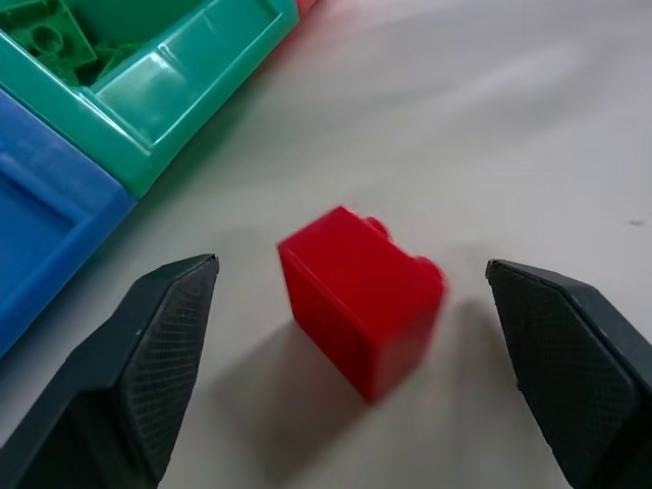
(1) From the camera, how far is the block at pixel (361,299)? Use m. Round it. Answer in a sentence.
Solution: The camera is separated from the block at pixel (361,299) by 0.08 m.
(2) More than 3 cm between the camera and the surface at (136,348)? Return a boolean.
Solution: true
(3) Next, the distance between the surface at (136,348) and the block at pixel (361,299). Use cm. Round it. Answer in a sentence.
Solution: In the real scene, the surface at (136,348) and the block at pixel (361,299) are separated by 4 cm, point to point.
